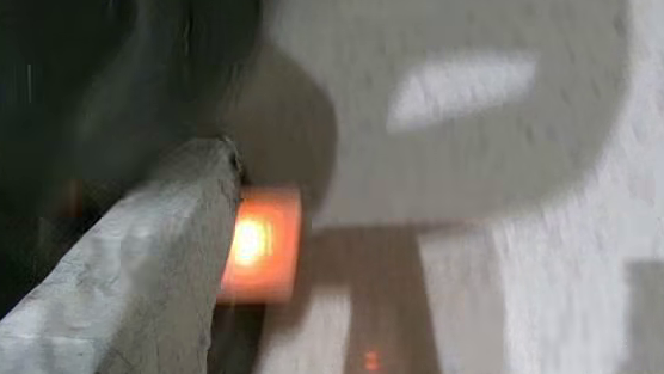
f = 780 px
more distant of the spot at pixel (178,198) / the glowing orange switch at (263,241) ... glowing orange switch at (263,241)
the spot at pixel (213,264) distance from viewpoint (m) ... 0.113
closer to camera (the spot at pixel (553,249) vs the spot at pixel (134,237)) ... spot at pixel (134,237)
